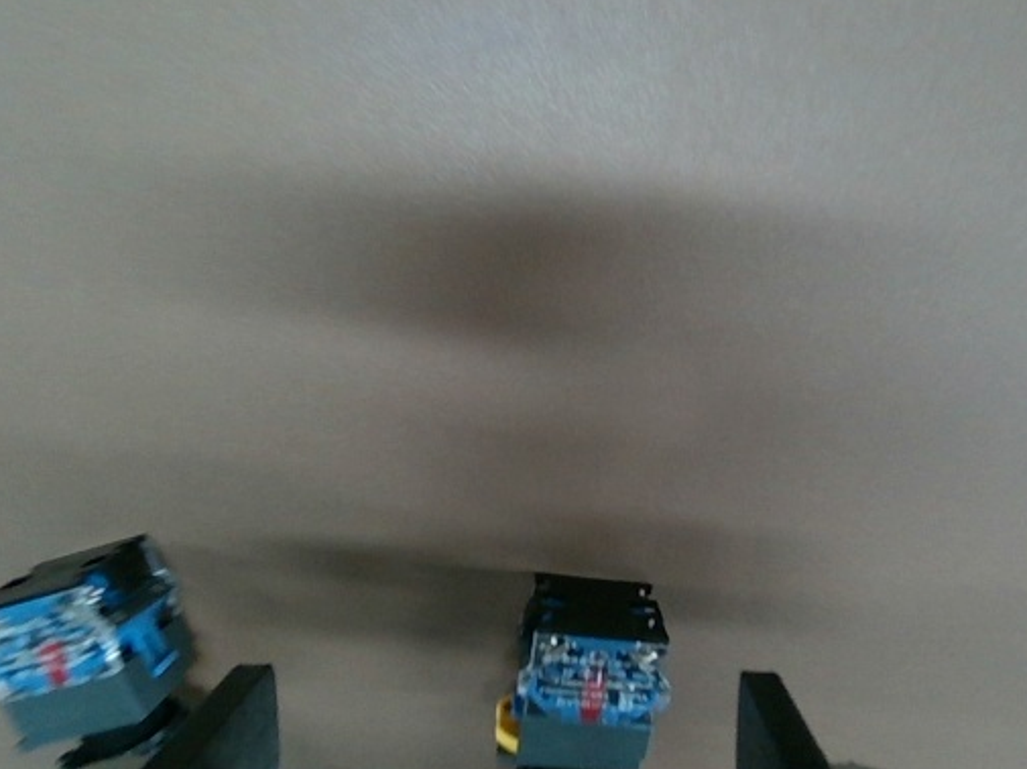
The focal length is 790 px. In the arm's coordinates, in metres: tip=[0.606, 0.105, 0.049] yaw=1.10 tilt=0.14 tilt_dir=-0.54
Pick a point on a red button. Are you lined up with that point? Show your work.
Red button: at (584, 696)
Where the gripper would land: (522, 616)
Offset right in the picture: about 0.014 m
Offset up in the picture: about -0.015 m
Picture right, in the arm's axes = (cos(yaw), sin(yaw)) = (cos(1.10), sin(1.10)) = (0.454, 0.891)
Picture up, in the arm's axes = (-sin(yaw), cos(yaw)) = (-0.891, 0.454)
Move = offset right * picture right + offset up * picture up = 0.014 * (0.454, 0.891) + (-0.015) * (-0.891, 0.454) = (0.020, 0.006) m
Target = tip + move = (0.606, 0.105) + (0.020, 0.006) = (0.626, 0.111) m
Distance to move = sqrt(0.020^2 + 0.006^2) = 0.021 m
Lined up (within 0.02 m)? 0.021 >= 0.02, so no
